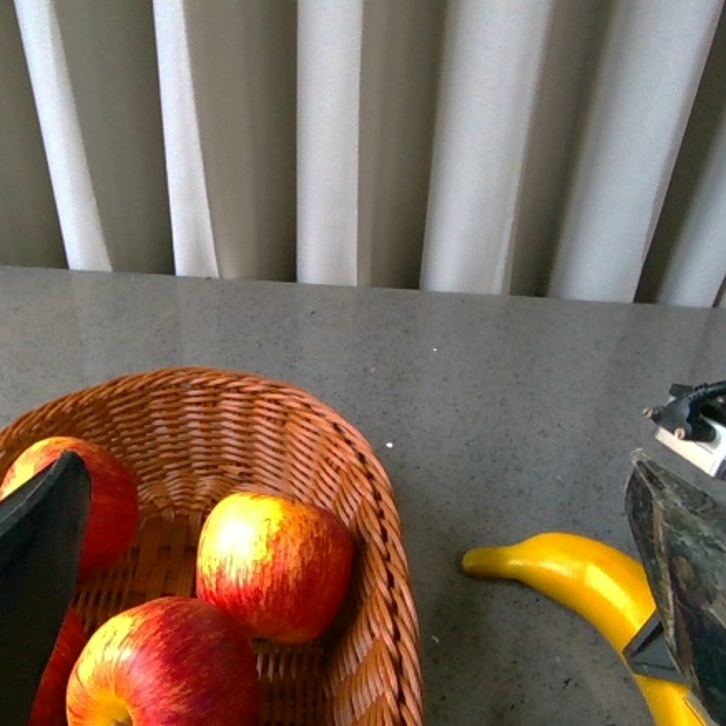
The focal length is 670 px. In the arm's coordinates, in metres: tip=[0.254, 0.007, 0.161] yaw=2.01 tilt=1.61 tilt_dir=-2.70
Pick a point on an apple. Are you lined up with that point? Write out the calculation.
Apple: at (171, 663)
Going straight down, the gripper lands: below the image
Offset right in the image ≈ -0.048 m
Offset up in the image ≈ 0.076 m
Image right, in the arm's axes = (cos(yaw), sin(yaw)) = (cos(2.01), sin(2.01)) = (-0.425, 0.905)
Image up, in the arm's axes = (-sin(yaw), cos(yaw)) = (-0.905, -0.425)
Move = offset right × image right + offset up × image up = -0.048 × (-0.425, 0.905) + 0.076 × (-0.905, -0.425) = (-0.048, -0.076) m
Goal = tip + move = (0.254, 0.007) + (-0.048, -0.076) = (0.206, -0.069) m
Distance to move = √((-0.048)² + (-0.076)²) = 0.090 m
Lined up (within 0.02 m)? 0.090 ≥ 0.02, so no
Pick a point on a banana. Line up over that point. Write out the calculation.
Banana: at (575, 569)
Going straight down, the gripper lands: below the image
Offset right in the image ≈ 0.149 m
Offset up in the image ≈ 0.174 m
Image right, in the arm's axes = (cos(yaw), sin(yaw)) = (cos(2.01), sin(2.01)) = (-0.425, 0.905)
Image up, in the arm's axes = (-sin(yaw), cos(yaw)) = (-0.905, -0.425)
Move = offset right × image right + offset up × image up = 0.149 × (-0.425, 0.905) + 0.174 × (-0.905, -0.425) = (-0.221, 0.061) m
Goal = tip + move = (0.254, 0.007) + (-0.221, 0.061) = (0.033, 0.068) m
Distance to move = √((-0.221)² + 0.061²) = 0.229 m
Lined up already (within 0.02 m)? 0.229 ≥ 0.02, so no
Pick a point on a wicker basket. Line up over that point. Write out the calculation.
Wicker basket: at (201, 434)
Going straight down, the gripper lands: below the image
Offset right in the image ≈ -0.062 m
Offset up in the image ≈ 0.271 m
Image right, in the arm's axes = (cos(yaw), sin(yaw)) = (cos(2.01), sin(2.01)) = (-0.425, 0.905)
Image up, in the arm's axes = (-sin(yaw), cos(yaw)) = (-0.905, -0.425)
Move = offset right × image right + offset up × image up = -0.062 × (-0.425, 0.905) + 0.271 × (-0.905, -0.425) = (-0.219, -0.171) m
Goal = tip + move = (0.254, 0.007) + (-0.219, -0.171) = (0.035, -0.164) m
Distance to move = √((-0.219)² + (-0.171)²) = 0.278 m
Lined up already (within 0.02 m)? 0.278 ≥ 0.02, so no
